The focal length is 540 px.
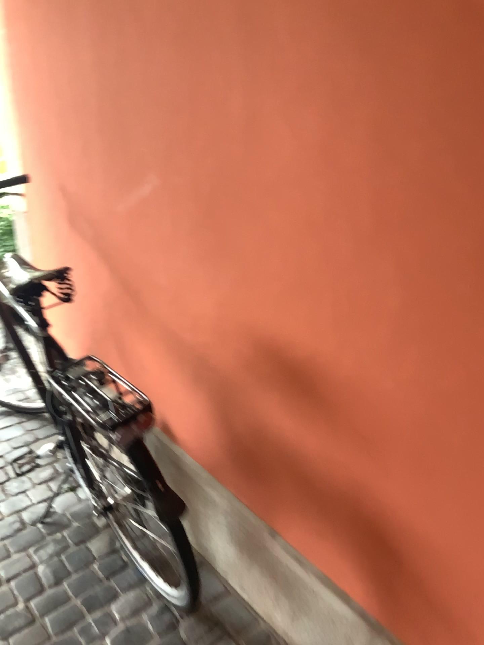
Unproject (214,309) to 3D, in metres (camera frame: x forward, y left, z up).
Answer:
(1.45, 0.07, 0.01)

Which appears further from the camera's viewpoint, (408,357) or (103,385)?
(103,385)

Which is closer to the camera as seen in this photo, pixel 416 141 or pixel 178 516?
pixel 416 141

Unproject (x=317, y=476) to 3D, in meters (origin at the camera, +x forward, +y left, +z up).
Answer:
(1.27, -0.18, -0.38)

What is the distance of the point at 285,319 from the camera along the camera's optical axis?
123 cm

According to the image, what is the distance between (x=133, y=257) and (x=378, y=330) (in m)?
0.96

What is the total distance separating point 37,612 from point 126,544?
0.31 meters

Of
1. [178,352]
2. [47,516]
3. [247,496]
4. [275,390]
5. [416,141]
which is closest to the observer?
[416,141]

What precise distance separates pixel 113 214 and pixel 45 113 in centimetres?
59

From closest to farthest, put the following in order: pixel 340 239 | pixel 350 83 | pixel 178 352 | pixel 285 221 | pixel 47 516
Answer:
pixel 350 83, pixel 340 239, pixel 285 221, pixel 178 352, pixel 47 516

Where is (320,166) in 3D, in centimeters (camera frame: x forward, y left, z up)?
(105, -15, 29)

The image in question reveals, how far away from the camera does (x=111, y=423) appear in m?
1.42

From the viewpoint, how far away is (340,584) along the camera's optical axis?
1283 millimetres

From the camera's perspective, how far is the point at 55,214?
218cm

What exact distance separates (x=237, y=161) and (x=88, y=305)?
1.09 m

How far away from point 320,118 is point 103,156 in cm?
94

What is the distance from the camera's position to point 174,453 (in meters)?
1.82

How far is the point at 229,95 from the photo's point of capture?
47.3 inches

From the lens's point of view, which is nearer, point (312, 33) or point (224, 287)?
point (312, 33)

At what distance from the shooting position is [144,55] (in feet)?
4.64

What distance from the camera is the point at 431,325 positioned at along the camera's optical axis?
94 centimetres

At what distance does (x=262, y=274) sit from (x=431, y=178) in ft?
1.59

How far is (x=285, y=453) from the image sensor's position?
1354mm
